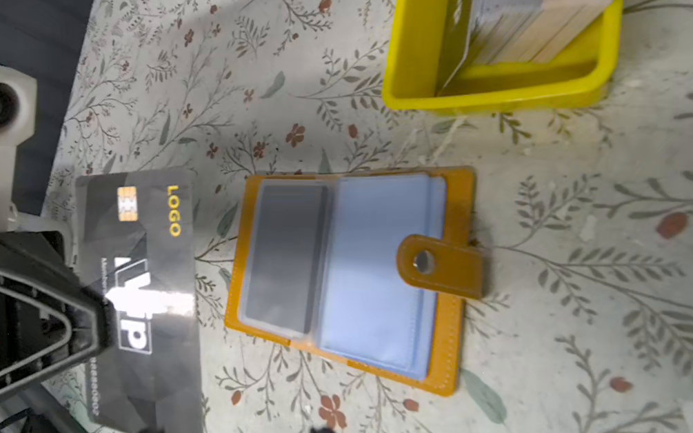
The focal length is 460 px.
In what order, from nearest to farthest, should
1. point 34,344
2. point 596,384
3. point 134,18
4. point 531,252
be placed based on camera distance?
1. point 34,344
2. point 596,384
3. point 531,252
4. point 134,18

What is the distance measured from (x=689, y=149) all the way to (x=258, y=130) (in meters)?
0.245

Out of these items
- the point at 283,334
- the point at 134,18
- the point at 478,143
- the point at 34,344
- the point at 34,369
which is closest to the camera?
the point at 34,369

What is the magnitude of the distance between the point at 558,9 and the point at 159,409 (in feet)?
0.678

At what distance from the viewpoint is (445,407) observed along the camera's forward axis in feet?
0.794

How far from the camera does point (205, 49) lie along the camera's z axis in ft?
1.368

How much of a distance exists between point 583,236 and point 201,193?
269 mm

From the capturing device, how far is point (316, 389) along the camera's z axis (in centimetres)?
28.2

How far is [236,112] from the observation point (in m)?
0.374

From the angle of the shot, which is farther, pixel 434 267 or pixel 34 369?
pixel 434 267

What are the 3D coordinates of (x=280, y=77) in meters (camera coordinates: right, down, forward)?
(-0.053, -0.101, 0.350)

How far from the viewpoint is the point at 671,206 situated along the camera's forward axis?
8.38 inches

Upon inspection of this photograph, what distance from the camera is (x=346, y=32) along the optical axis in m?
0.323

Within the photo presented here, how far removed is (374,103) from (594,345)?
162 mm

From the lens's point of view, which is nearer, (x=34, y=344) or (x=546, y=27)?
(x=34, y=344)

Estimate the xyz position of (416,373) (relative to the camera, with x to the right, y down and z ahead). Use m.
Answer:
(0.030, 0.071, 0.243)

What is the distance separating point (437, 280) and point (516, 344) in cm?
4.6

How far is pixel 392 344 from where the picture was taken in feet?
0.822

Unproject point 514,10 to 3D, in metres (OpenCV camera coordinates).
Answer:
(0.067, -0.082, 0.212)

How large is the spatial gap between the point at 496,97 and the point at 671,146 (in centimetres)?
6.7

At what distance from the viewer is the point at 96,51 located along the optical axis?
1.867ft

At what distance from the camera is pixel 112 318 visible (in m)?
0.151
